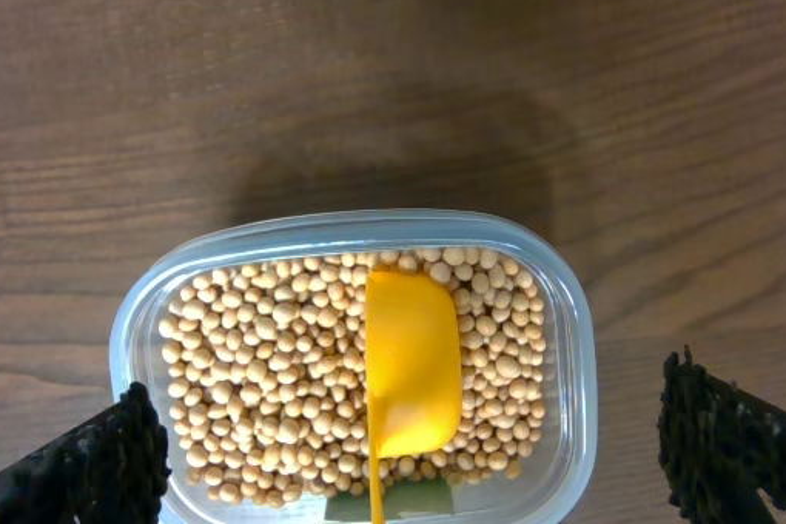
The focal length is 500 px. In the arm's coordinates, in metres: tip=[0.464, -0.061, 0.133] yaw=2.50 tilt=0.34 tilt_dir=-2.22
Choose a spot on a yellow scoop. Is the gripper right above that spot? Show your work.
Yellow scoop: at (412, 330)
Where the gripper would land: (396, 332)
Error right in the picture ≈ 0.005 m
Error up in the picture ≈ 0.000 m
Picture right, in the arm's axes = (cos(yaw), sin(yaw)) = (cos(2.50), sin(2.50)) = (-0.801, 0.598)
Picture up, in the arm's axes = (-sin(yaw), cos(yaw)) = (-0.598, -0.801)
Move = error right * picture right + error up * picture up = 0.005 * (-0.801, 0.598) + 0.000 * (-0.598, -0.801) = (-0.004, 0.003) m
Goal = tip + move = (0.464, -0.061) + (-0.004, 0.003) = (0.460, -0.058) m
Distance to move = sqrt((-0.004)^2 + 0.003^2) = 0.005 m
Lined up (within 0.02 m)? 0.005 < 0.02, so yes
